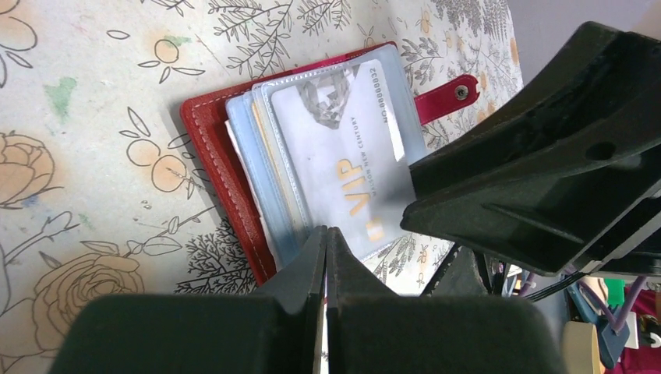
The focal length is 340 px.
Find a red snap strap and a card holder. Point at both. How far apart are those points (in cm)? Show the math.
Red snap strap: pixel (448, 95), depth ~ 20.8 cm
Card holder: pixel (221, 156), depth ~ 12.1 cm
Gap in the image plane ~ 12.2 cm
Depth gap = 20.8 - 12.1 = 8.7 cm
Distance = sqrt(gap in the image plane**2 + depth gap**2) = sqrt(12.2**2 + 8.7**2) = 15.0 cm
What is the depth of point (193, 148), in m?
0.119
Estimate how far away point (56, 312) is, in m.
0.088
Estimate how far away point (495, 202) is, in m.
0.145
